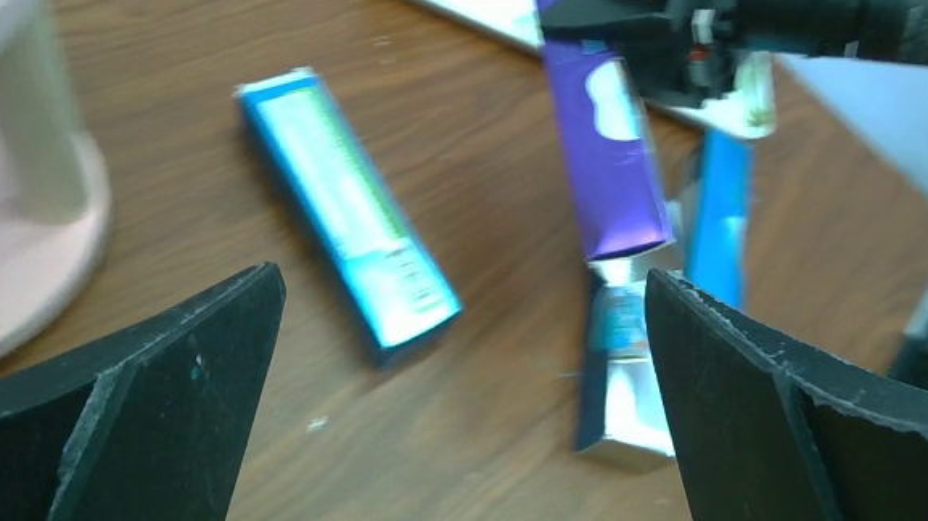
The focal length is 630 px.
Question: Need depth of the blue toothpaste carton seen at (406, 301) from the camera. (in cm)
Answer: 34.5 cm.

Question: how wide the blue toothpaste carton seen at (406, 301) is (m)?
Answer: 0.051 m.

